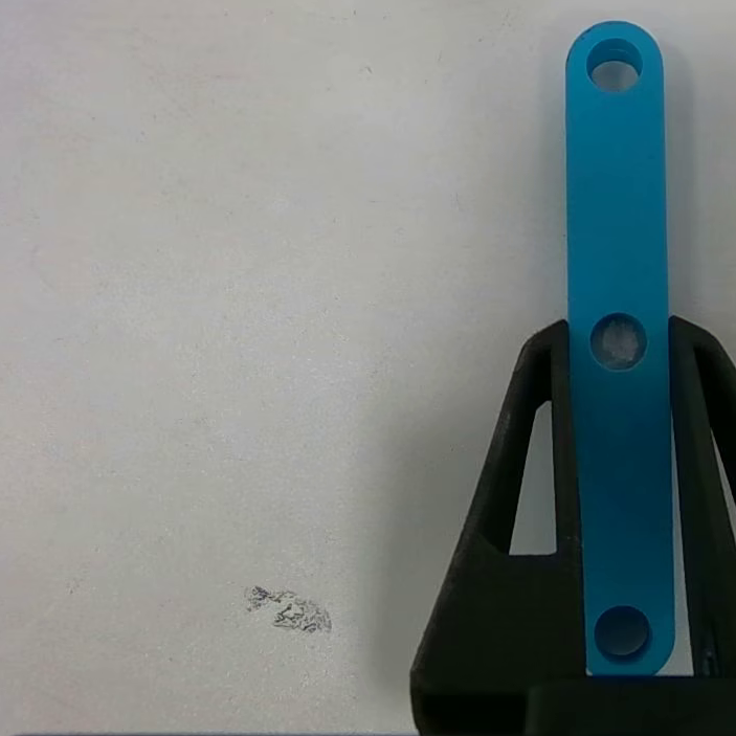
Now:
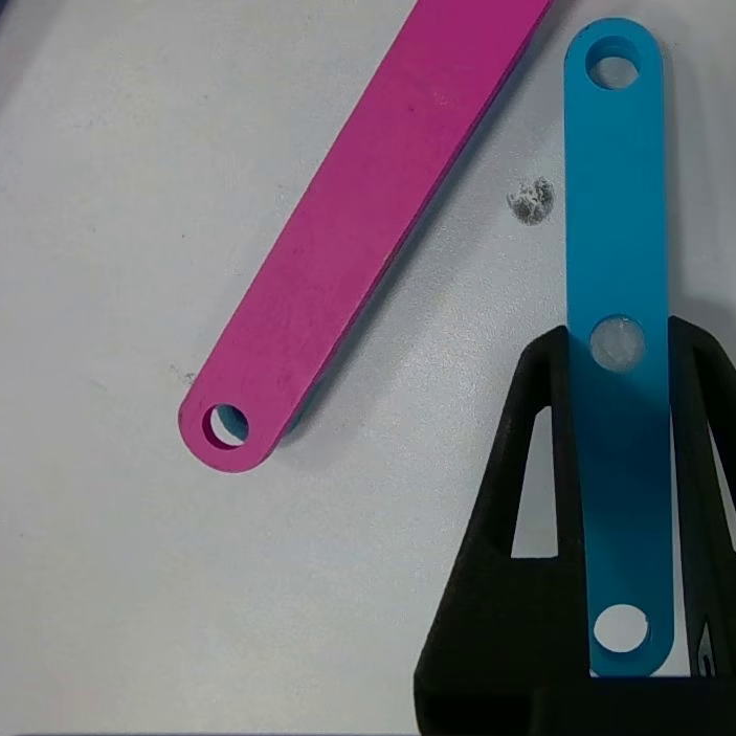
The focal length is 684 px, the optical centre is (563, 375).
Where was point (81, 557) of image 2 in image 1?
out of view
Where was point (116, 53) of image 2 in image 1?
out of view
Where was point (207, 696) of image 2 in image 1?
out of view
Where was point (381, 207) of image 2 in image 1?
out of view
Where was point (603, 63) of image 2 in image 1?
moved
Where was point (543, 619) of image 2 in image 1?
on the gripper
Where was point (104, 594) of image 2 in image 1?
out of view
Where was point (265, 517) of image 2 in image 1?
out of view
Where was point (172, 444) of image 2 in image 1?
out of view
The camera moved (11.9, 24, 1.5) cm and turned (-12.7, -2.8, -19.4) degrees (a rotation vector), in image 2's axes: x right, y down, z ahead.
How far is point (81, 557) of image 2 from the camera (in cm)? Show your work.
Same point in image 1: out of view, so can't triangulate
Depth ~ 15.5 cm
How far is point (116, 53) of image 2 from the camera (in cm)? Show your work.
Same point in image 1: out of view, so can't triangulate
Depth ~ 13.6 cm
